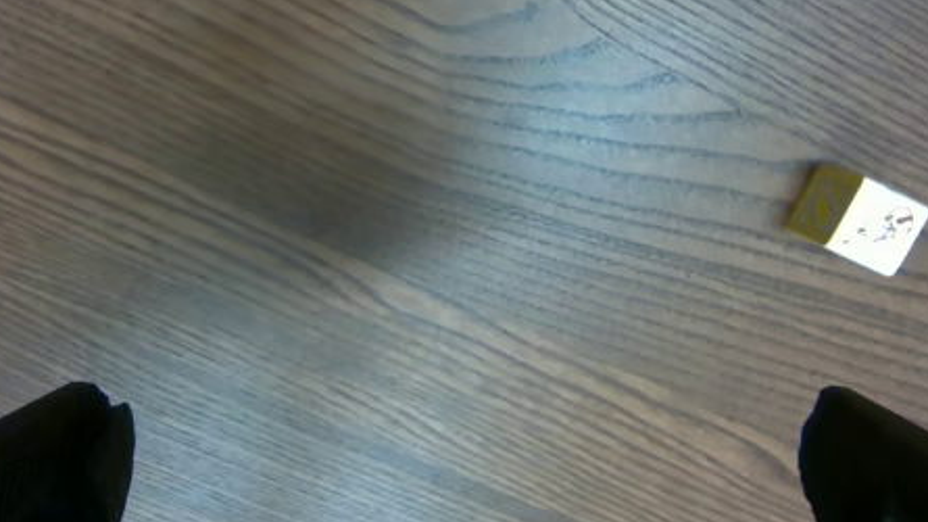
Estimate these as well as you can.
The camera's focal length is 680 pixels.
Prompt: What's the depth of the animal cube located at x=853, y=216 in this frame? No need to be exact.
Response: roughly 0.25 m

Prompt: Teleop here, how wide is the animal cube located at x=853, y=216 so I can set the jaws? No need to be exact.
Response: roughly 0.03 m

